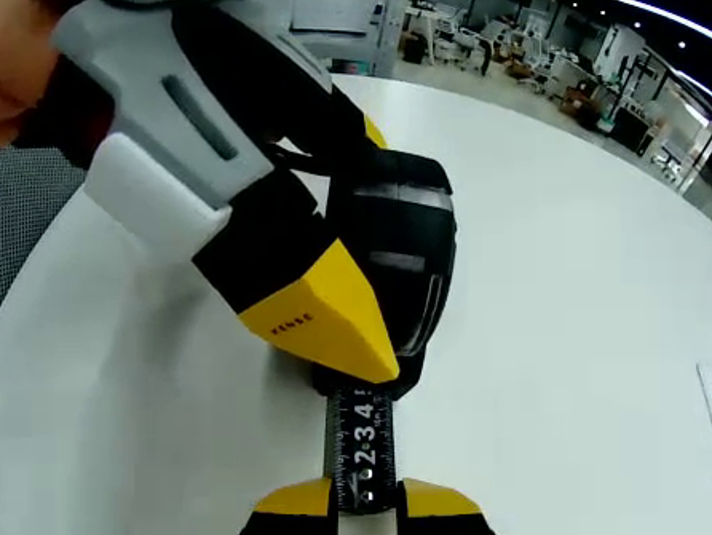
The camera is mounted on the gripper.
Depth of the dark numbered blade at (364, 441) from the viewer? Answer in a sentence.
Measured from the camera, the dark numbered blade at (364, 441) is 112 millimeters away.
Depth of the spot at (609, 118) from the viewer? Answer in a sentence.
Measured from the camera, the spot at (609, 118) is 3155 millimeters away.
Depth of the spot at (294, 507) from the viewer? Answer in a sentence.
Measured from the camera, the spot at (294, 507) is 74 millimeters away.
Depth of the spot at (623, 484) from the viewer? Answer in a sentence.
Measured from the camera, the spot at (623, 484) is 114 millimeters away.
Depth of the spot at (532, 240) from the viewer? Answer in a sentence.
Measured from the camera, the spot at (532, 240) is 236 millimeters away.
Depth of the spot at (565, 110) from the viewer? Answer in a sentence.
Measured from the camera, the spot at (565, 110) is 3392 millimeters away.
